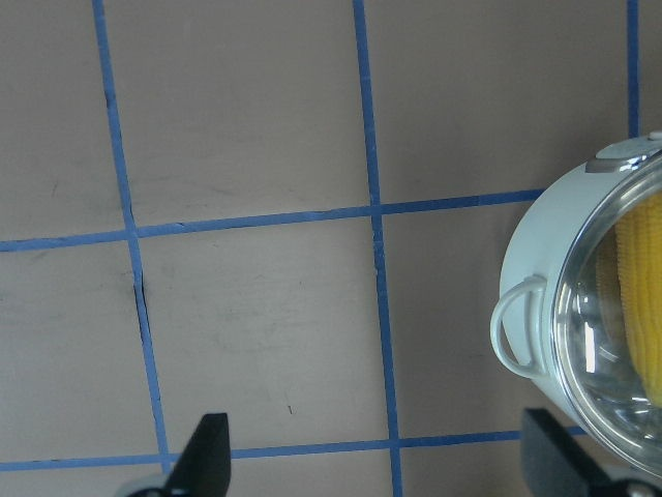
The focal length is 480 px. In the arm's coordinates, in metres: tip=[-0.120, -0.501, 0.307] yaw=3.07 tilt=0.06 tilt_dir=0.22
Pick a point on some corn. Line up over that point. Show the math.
Corn: pixel (639, 227)
Going straight down, the gripper lands at: (364, 270)
Error right in the picture ≈ 0.207 m
Error up in the picture ≈ 0.048 m
Picture right, in the arm's axes = (cos(yaw), sin(yaw)) = (cos(3.07), sin(3.07)) = (-0.997, 0.072)
Picture up, in the arm's axes = (-sin(yaw), cos(yaw)) = (-0.072, -0.997)
Move = error right × picture right + error up × picture up = 0.207 × (-0.997, 0.072) + 0.048 × (-0.072, -0.997) = (-0.210, -0.033) m
Target = tip + move = (-0.120, -0.501) + (-0.210, -0.033) = (-0.330, -0.534) m
Length of the move = √((-0.210)² + (-0.033)²) = 0.213 m
Lined up before moving (within 0.02 m)? 0.213 ≥ 0.02, so no
